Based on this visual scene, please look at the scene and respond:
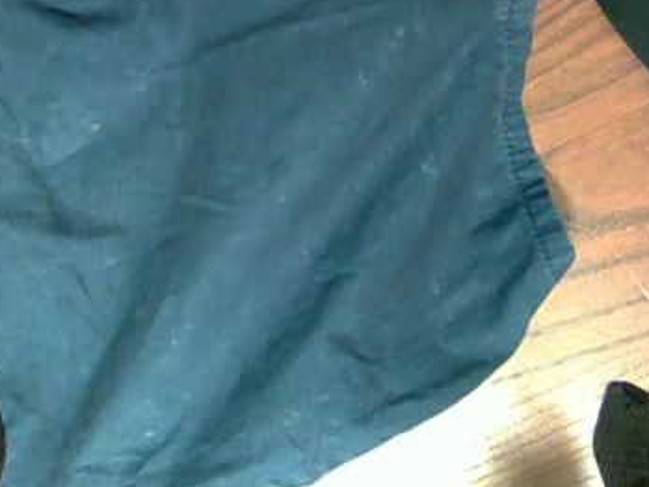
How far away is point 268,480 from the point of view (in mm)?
277

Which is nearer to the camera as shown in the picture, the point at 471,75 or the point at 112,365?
the point at 471,75

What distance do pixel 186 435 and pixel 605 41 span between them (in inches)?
9.90

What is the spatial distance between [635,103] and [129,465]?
10.96 inches

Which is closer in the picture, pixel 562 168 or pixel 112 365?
pixel 562 168

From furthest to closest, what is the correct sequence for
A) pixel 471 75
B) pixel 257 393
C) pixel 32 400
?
pixel 32 400, pixel 257 393, pixel 471 75

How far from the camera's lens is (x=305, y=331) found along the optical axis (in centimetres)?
26.2

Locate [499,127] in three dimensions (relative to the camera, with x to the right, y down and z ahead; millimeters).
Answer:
(74, -50, 259)

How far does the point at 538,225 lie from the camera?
0.254m

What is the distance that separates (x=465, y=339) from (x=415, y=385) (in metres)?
0.030

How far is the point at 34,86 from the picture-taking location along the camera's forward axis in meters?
0.300

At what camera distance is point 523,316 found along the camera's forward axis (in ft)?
0.849

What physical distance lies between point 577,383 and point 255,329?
0.148 metres

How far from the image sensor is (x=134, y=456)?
0.942 feet

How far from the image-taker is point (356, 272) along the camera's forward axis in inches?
10.16

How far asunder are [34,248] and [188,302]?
0.342 feet

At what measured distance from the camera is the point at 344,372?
262 millimetres

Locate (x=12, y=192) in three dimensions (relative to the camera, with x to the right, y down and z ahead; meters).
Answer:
(-0.167, -0.027, 0.313)

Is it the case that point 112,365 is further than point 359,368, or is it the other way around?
point 112,365

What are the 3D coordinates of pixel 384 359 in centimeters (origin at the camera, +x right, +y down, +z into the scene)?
(2.5, 5.0, 26.6)

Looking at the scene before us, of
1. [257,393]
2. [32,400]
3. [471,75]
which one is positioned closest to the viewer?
[471,75]

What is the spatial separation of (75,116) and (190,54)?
2.83 inches

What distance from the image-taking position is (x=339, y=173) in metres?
0.254
